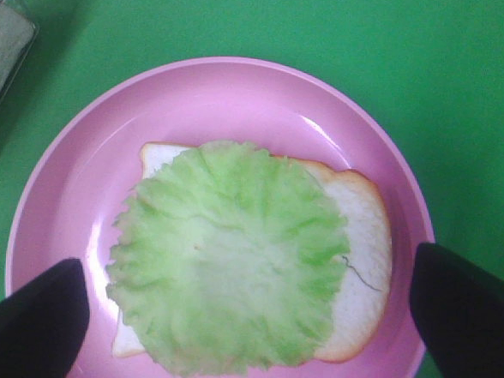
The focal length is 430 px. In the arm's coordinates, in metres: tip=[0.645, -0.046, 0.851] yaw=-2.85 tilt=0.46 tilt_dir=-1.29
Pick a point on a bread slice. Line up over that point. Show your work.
Bread slice: at (359, 302)
Going straight down, the gripper lands at: (235, 251)
Offset right in the image ≈ 0.060 m
Offset up in the image ≈ -0.023 m
Image right, in the arm's axes = (cos(yaw), sin(yaw)) = (cos(-2.85), sin(-2.85)) = (-0.958, -0.287)
Image up, in the arm's axes = (-sin(yaw), cos(yaw)) = (0.287, -0.958)
Move = offset right × image right + offset up × image up = 0.060 × (-0.958, -0.287) + (-0.023) × (0.287, -0.958) = (-0.064, 0.005) m
Target = tip + move = (0.645, -0.046) + (-0.064, 0.005) = (0.581, -0.041) m
Length of the move = √((-0.064)² + 0.005²) = 0.064 m
Lined up already (within 0.02 m)? 0.064 ≥ 0.02, so no
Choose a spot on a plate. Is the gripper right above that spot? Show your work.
Plate: at (194, 100)
Going straight down, the gripper lands at: (235, 251)
Offset right in the image ≈ -0.023 m
Offset up in the image ≈ 0.083 m
Image right, in the arm's axes = (cos(yaw), sin(yaw)) = (cos(-2.85), sin(-2.85)) = (-0.958, -0.287)
Image up, in the arm's axes = (-sin(yaw), cos(yaw)) = (0.287, -0.958)
Move = offset right × image right + offset up × image up = -0.023 × (-0.958, -0.287) + 0.083 × (0.287, -0.958) = (0.046, -0.073) m
Target = tip + move = (0.645, -0.046) + (0.046, -0.073) = (0.691, -0.119) m
Length of the move = √(0.046² + (-0.073)²) = 0.086 m
Lined up (within 0.02 m)? 0.086 ≥ 0.02, so no
